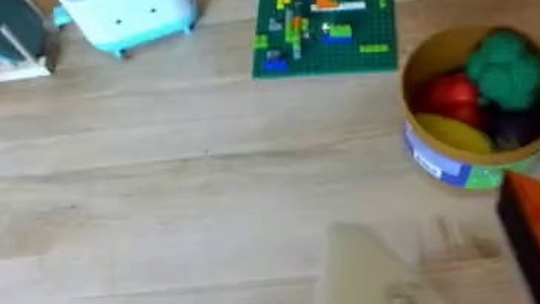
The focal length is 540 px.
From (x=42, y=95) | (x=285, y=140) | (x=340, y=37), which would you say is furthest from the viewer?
(x=42, y=95)

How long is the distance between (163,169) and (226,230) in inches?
4.07

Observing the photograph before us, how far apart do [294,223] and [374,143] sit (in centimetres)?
11.8

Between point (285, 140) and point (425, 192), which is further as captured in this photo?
point (285, 140)

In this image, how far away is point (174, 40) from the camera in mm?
682

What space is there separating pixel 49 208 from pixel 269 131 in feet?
0.784

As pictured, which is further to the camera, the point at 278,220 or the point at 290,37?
the point at 290,37

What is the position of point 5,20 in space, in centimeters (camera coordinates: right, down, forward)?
(-28.9, -14.5, 64.5)

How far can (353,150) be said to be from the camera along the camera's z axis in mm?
552

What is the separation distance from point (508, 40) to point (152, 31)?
15.80 inches

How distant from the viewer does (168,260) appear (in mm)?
532

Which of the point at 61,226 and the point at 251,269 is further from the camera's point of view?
the point at 61,226

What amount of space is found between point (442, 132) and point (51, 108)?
0.448 m

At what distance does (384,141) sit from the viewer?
0.550 m

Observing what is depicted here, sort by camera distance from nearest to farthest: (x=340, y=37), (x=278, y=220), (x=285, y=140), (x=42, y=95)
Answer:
(x=278, y=220)
(x=285, y=140)
(x=340, y=37)
(x=42, y=95)

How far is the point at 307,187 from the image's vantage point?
0.541 meters

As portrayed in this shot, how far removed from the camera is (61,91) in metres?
0.674

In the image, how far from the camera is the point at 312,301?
0.479 m

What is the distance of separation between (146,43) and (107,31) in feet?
0.185

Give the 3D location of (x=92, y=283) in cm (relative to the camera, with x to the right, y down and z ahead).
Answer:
(-16.6, 12.6, 53.5)

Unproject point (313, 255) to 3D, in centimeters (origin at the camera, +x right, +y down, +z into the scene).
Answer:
(4.1, 9.7, 50.2)

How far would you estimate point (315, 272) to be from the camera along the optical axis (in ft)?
1.621

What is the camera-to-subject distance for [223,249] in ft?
1.723
